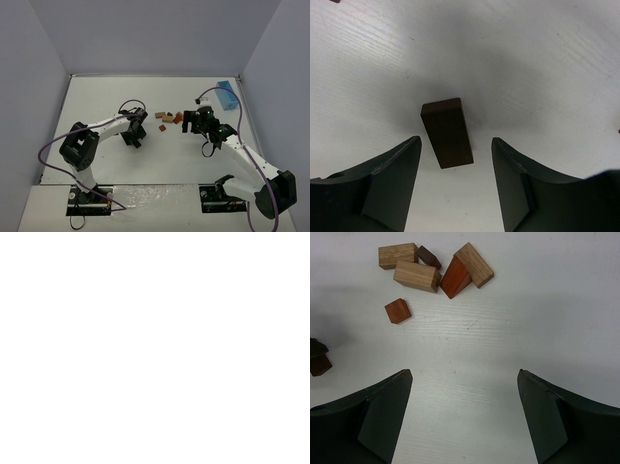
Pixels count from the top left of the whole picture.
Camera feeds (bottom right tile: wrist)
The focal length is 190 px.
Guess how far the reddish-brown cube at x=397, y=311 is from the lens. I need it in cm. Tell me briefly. 28.6 cm from the camera.
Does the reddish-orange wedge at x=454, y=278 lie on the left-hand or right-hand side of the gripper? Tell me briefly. Going by the photo, left.
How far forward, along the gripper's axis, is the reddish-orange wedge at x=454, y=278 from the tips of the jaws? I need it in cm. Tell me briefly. 16.2 cm.
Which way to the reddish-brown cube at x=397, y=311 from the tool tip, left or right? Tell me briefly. Should be left.
